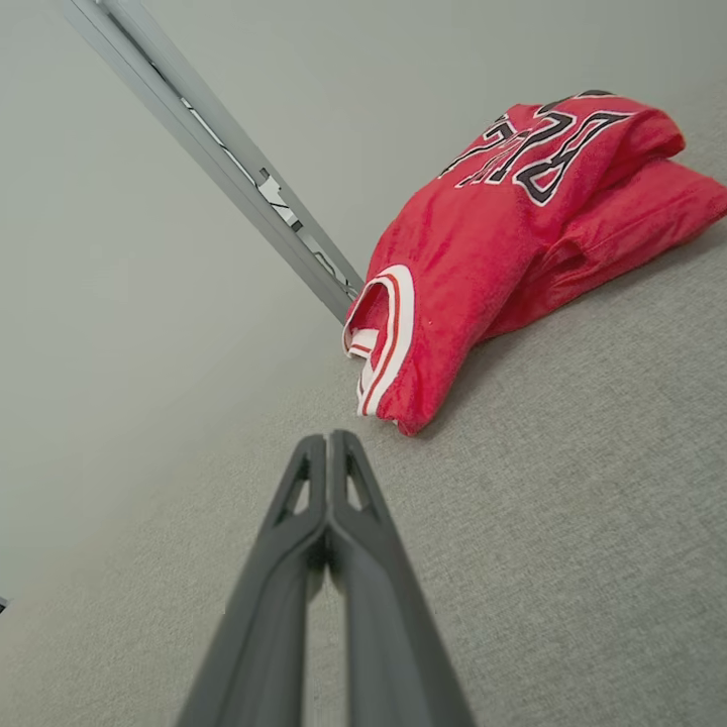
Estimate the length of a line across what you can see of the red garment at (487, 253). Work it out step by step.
Physical size ≈ 23.8 cm
Endpoints: (347, 352), (672, 123)
Size in pixels = √((672 - 347)² + (352 - 123)²) = 398 px
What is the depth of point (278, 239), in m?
0.696
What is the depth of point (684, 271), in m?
0.224
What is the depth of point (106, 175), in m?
0.645
